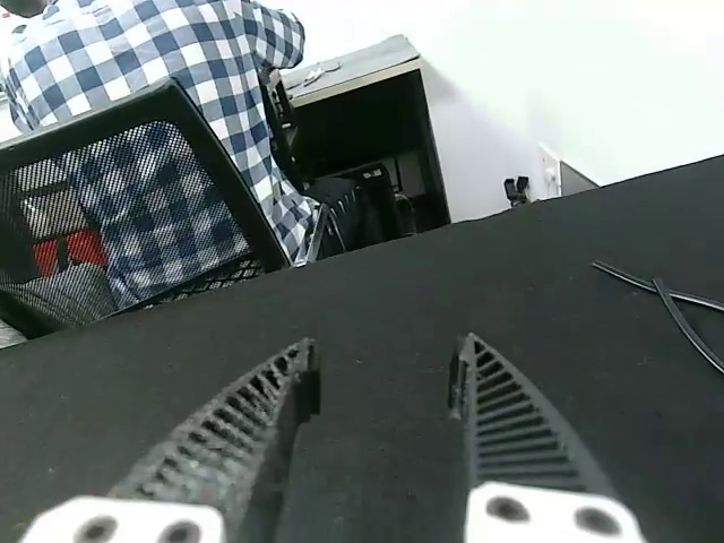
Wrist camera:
Input: Which is further into the scene, the spot at [102, 422] or the spot at [587, 29]?
Output: the spot at [587, 29]
Input: How much distance separates the camera from the spot at [148, 179] in mm? A rough figure will do.
Output: 578 mm
Input: Tell me how far into the scene the spot at [526, 224] sits, measured from the camera. (in mm) A rough figure will do.
Output: 389 mm
